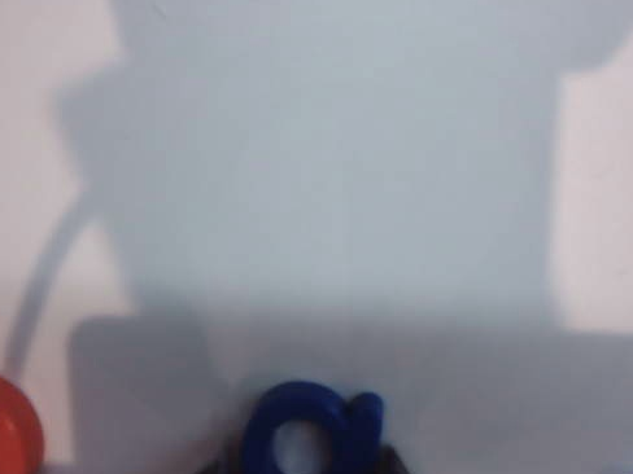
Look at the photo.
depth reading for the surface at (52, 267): 4 inches
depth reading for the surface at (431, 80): 3 inches
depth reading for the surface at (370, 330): 4 inches
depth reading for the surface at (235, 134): 4 inches
